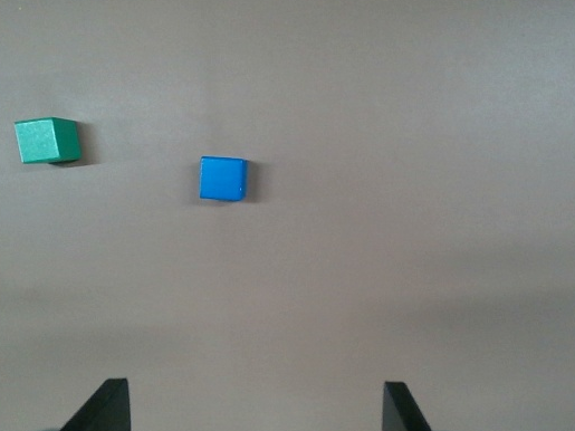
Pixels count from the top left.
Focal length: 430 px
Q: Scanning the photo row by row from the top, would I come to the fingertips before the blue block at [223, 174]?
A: no
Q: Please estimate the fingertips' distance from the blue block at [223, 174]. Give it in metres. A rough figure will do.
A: about 0.37 metres
